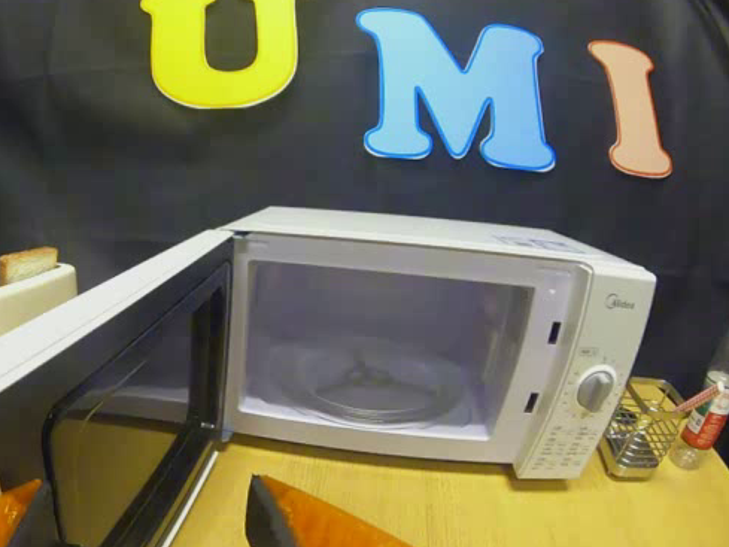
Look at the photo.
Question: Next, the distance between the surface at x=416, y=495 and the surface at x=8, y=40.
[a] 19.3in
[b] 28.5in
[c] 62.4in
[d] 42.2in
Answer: [d] 42.2in

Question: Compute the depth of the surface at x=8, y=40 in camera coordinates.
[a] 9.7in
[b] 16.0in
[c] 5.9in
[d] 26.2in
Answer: [d] 26.2in

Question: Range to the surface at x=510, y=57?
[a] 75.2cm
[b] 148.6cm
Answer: [a] 75.2cm

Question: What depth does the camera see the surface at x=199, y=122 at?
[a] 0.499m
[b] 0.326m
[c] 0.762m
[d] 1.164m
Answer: [c] 0.762m

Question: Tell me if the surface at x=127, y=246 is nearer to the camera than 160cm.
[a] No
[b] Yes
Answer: [b] Yes

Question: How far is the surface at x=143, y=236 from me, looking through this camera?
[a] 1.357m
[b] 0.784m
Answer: [b] 0.784m

